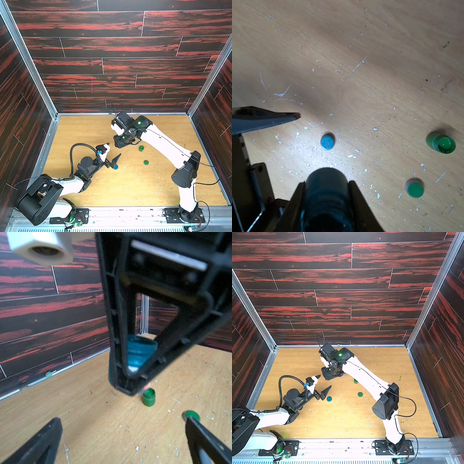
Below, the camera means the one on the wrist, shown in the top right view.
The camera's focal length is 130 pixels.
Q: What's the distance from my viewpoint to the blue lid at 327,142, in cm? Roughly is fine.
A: Approximately 30 cm.
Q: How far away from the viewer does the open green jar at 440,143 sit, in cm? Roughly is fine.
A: The camera is 28 cm from the open green jar at 440,143.
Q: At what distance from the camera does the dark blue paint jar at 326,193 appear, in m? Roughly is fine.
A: Around 0.07 m.
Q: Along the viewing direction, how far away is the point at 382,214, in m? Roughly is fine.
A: 0.32 m from the camera.
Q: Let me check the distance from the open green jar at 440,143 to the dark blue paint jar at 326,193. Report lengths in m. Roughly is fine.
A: I'd say 0.28 m.
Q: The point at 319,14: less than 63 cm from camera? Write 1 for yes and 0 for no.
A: 1
